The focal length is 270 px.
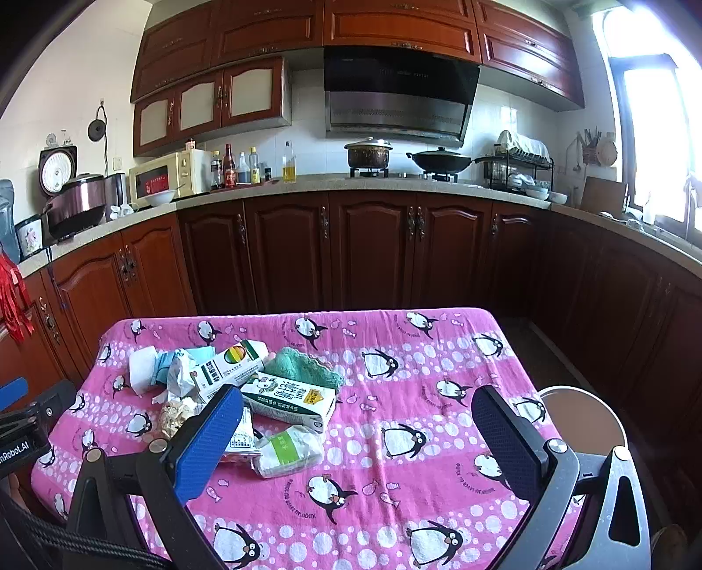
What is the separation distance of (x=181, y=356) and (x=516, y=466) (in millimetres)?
391

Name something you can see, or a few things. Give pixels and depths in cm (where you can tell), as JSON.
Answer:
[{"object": "milk carton", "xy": [291, 399], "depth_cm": 31.7}, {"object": "microwave", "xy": [169, 177], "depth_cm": 116.0}, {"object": "table", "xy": [438, 394], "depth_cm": 36.9}, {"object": "round bin", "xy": [583, 421]}]

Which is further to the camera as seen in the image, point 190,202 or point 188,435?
point 190,202

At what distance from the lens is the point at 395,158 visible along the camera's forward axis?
4.852ft

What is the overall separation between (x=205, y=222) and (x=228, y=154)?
18.61 inches

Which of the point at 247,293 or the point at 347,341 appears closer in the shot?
the point at 347,341

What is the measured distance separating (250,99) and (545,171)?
2022 mm

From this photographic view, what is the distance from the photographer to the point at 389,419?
0.33 metres

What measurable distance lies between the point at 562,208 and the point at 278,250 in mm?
1498

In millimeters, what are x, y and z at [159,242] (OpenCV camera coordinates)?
(-916, -324, 1004)

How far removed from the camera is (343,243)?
1.25 meters

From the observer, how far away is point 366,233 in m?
1.23

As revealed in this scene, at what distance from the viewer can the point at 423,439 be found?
299mm

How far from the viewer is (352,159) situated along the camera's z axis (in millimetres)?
1266

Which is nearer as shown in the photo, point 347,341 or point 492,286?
point 347,341

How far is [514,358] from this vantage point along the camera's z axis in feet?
1.32

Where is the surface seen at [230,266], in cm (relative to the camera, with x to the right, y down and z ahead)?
(-63.5, -23.0, 127.7)

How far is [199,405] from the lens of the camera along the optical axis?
12.39 inches
